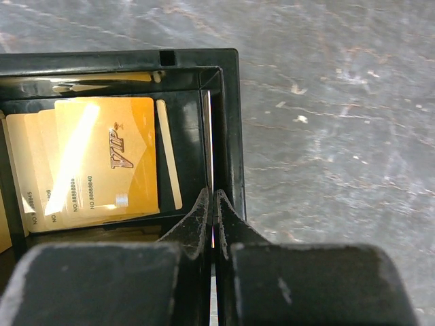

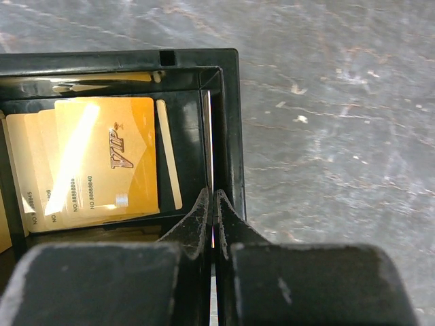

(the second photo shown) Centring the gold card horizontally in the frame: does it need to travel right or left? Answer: right
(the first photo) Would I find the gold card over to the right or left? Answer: left
